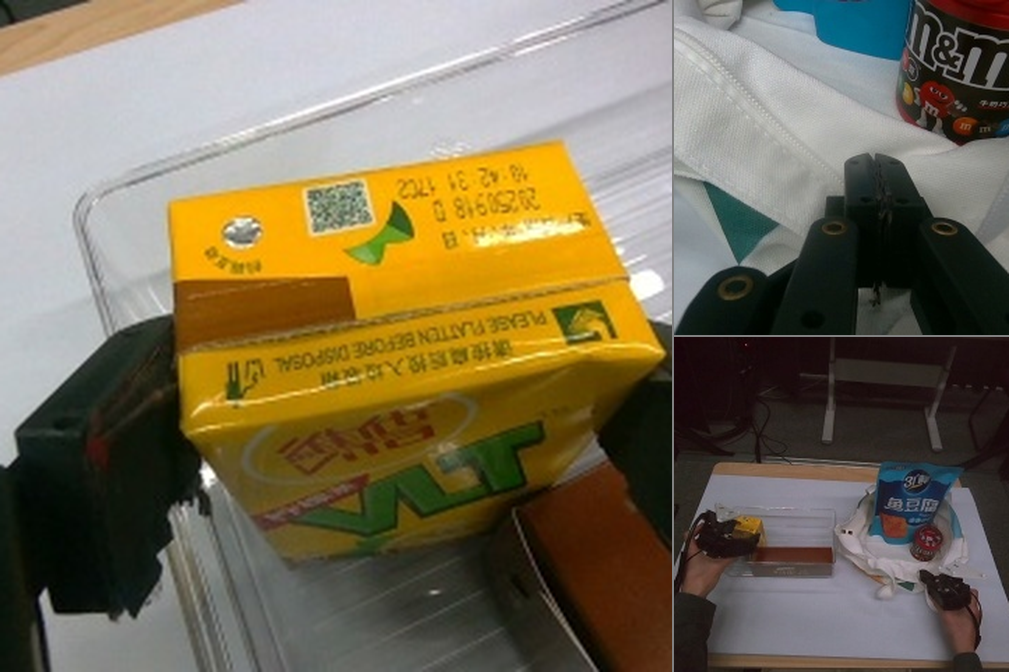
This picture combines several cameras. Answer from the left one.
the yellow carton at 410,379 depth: 65 mm
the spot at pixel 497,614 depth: 163 mm
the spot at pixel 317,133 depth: 261 mm
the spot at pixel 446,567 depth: 171 mm
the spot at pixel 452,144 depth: 252 mm
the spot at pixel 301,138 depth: 260 mm
